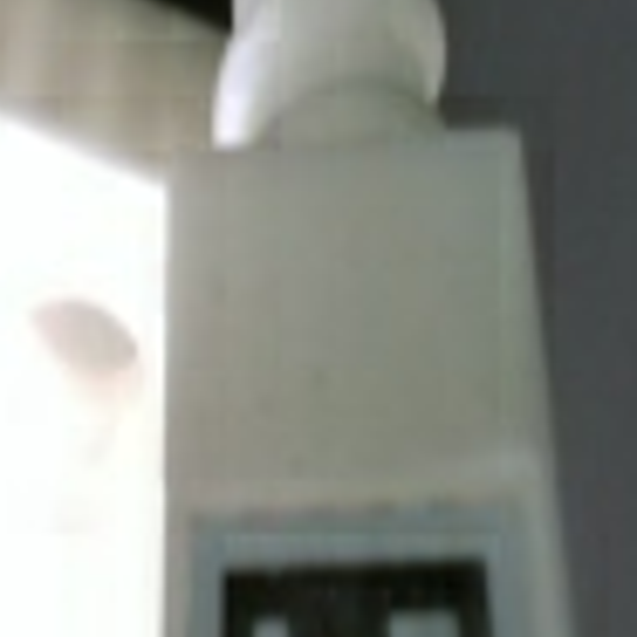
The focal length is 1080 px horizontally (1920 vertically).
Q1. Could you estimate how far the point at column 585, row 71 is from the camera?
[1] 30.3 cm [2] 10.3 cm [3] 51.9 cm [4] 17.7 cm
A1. 4

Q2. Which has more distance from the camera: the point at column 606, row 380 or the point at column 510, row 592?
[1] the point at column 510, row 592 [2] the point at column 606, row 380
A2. 2

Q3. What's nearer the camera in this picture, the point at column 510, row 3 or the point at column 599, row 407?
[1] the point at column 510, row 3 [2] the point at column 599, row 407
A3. 1

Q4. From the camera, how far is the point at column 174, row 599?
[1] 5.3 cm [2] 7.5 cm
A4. 2

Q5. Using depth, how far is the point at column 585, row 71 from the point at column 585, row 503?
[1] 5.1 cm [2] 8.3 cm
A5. 1

